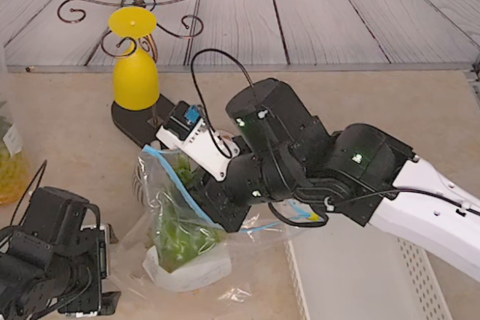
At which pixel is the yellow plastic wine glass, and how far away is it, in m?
(135, 74), 0.919 m
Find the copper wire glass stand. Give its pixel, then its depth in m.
(140, 117), 1.118 m
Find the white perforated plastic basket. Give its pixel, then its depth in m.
(360, 293), 0.878 m
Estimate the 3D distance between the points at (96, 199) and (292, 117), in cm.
26.6
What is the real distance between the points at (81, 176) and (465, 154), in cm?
75.4
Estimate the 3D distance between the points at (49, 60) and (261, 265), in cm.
67.4
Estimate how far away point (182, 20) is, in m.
0.851
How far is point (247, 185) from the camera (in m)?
0.587
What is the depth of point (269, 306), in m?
0.895
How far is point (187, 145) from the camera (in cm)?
61.0
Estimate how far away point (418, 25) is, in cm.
119.5
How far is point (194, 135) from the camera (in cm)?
60.1
